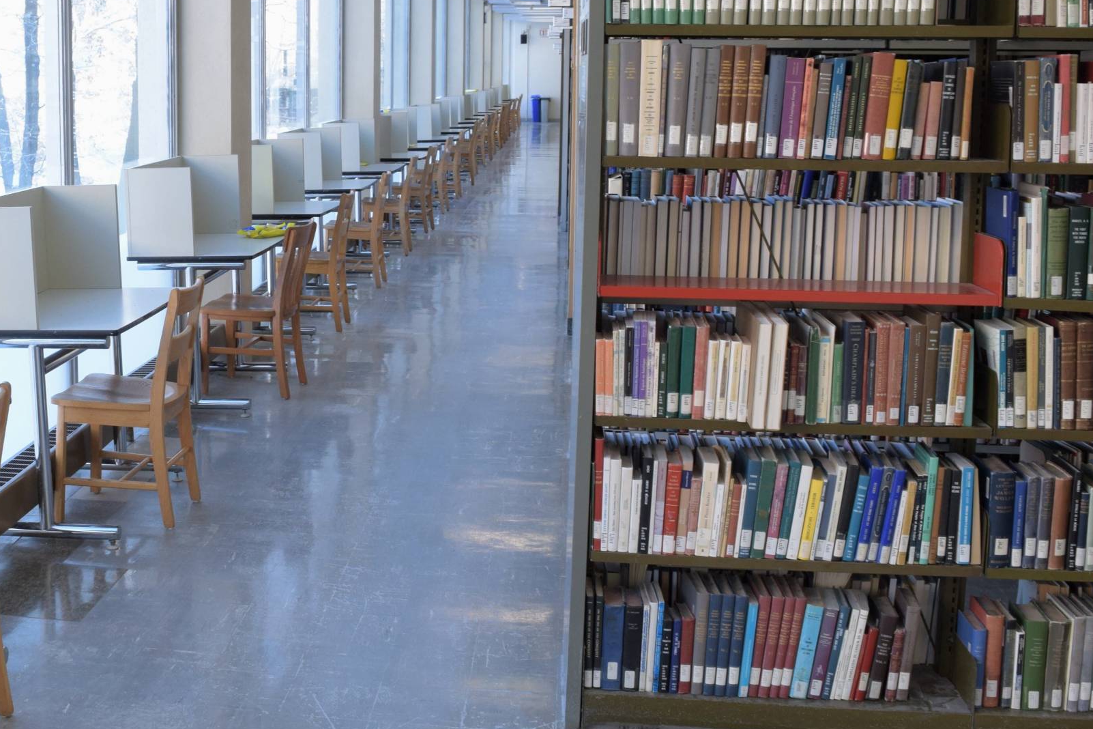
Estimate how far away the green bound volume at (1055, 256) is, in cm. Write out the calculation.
Edges: (1058, 204), (1054, 298)
True size ~ 21.1 cm
Size in the image = sqrt((1058 - 1054)**2 + (298 - 204)**2) = 94 px
Focal length ~ 1220 px
Depth = focal length * true size / size in the image = 1220 * 21.1 / 94 = 273.9 cm
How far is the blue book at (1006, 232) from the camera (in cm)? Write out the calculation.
Edges: (1010, 187), (1006, 294)
True size ~ 24.2 cm
Size in the image = sqrt((1010 - 1006)**2 + (294 - 187)**2) = 107 px
Depth = focal length * true size / size in the image = 1220 * 24.2 / 107 = 275.9 cm
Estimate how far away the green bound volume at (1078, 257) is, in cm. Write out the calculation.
Edges: (1080, 204), (1075, 299)
True size ~ 21.3 cm
Size in the image = sqrt((1080 - 1075)**2 + (299 - 204)**2) = 95 px
Depth = focal length * true size / size in the image = 1220 * 21.3 / 95 = 273.5 cm
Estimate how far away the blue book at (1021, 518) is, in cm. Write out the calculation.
Edges: (1024, 475), (1017, 567)
True size ~ 21.3 cm
Size in the image = sqrt((1024 - 1017)**2 + (567 - 475)**2) = 92 px
Depth = focal length * true size / size in the image = 1220 * 21.3 / 92 = 282.5 cm
